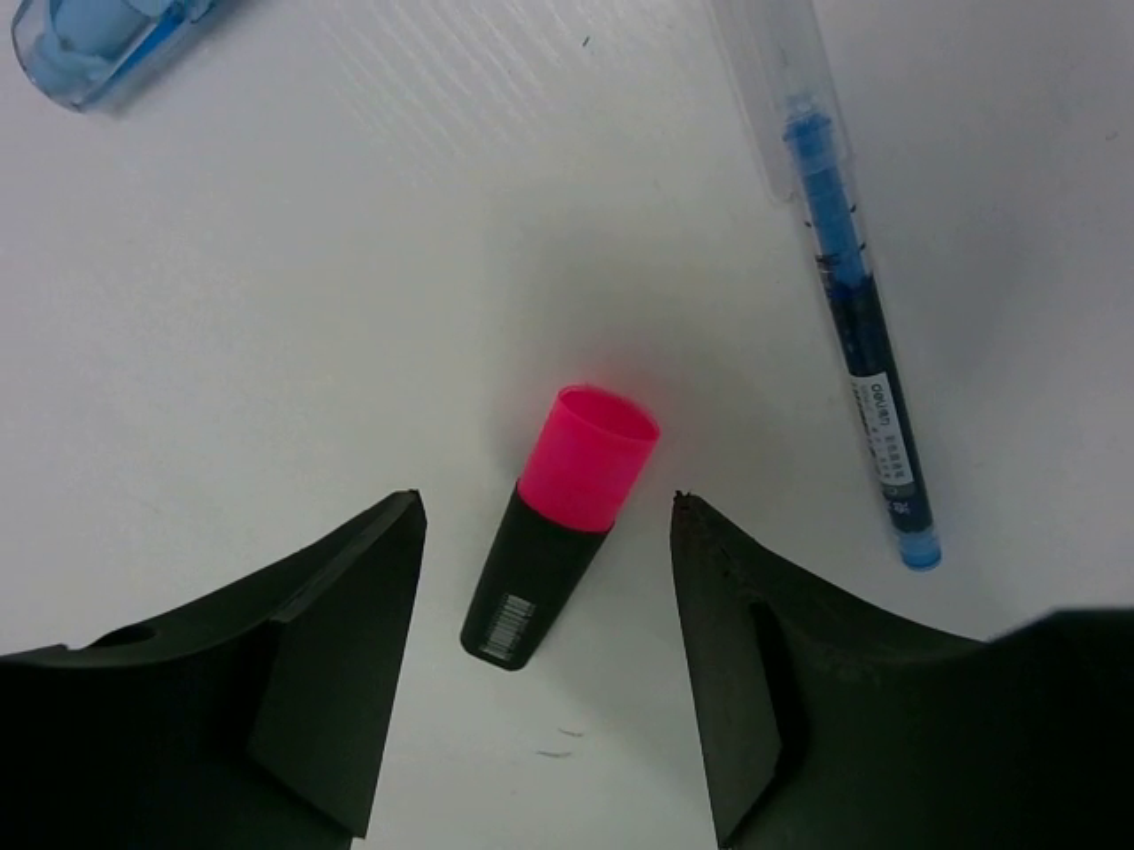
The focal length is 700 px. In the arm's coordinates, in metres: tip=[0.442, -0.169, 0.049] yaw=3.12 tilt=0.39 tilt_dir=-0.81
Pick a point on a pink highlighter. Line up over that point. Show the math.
Pink highlighter: at (564, 532)
Where the gripper would land: (572, 448)
Gap right in the picture: about -0.001 m
Gap up in the picture: about -0.025 m
Picture right, in the arm's axes = (cos(yaw), sin(yaw)) = (cos(3.12), sin(3.12)) = (-1.000, 0.022)
Picture up, in the arm's axes = (-sin(yaw), cos(yaw)) = (-0.022, -1.000)
Move = gap right * picture right + gap up * picture up = -0.001 * (-1.000, 0.022) + (-0.025) * (-0.022, -1.000) = (0.002, 0.025) m
New position = tip + move = (0.442, -0.169) + (0.002, 0.025) = (0.444, -0.144) m
Length of the move = sqrt(0.002^2 + 0.025^2) = 0.025 m
Lined up before the move (within 0.02 m)? 0.025 >= 0.02, so no
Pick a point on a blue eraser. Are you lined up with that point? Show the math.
Blue eraser: at (100, 34)
Where the gripper would land: (572, 448)
Gap right in the picture: about -0.102 m
Gap up in the picture: about 0.087 m
Picture right, in the arm's axes = (cos(yaw), sin(yaw)) = (cos(3.12), sin(3.12)) = (-1.000, 0.022)
Picture up, in the arm's axes = (-sin(yaw), cos(yaw)) = (-0.022, -1.000)
Move = gap right * picture right + gap up * picture up = -0.102 * (-1.000, 0.022) + 0.087 * (-0.022, -1.000) = (0.100, -0.089) m
New position = tip + move = (0.442, -0.169) + (0.100, -0.089) = (0.542, -0.258) m
Length of the move = sqrt(0.100^2 + (-0.089)^2) = 0.134 m
Lined up (within 0.02 m)? 0.134 >= 0.02, so no
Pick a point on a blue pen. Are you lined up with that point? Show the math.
Blue pen: at (869, 356)
Where the gripper would land: (572, 448)
Gap right in the picture: about 0.062 m
Gap up in the picture: about 0.028 m
Picture right, in the arm's axes = (cos(yaw), sin(yaw)) = (cos(3.12), sin(3.12)) = (-1.000, 0.022)
Picture up, in the arm's axes = (-sin(yaw), cos(yaw)) = (-0.022, -1.000)
Move = gap right * picture right + gap up * picture up = 0.062 * (-1.000, 0.022) + 0.028 * (-0.022, -1.000) = (-0.063, -0.027) m
New position = tip + move = (0.442, -0.169) + (-0.063, -0.027) = (0.379, -0.196) m
Length of the move = sqrt((-0.063)^2 + (-0.027)^2) = 0.069 m
Lined up (within 0.02 m)? 0.069 >= 0.02, so no
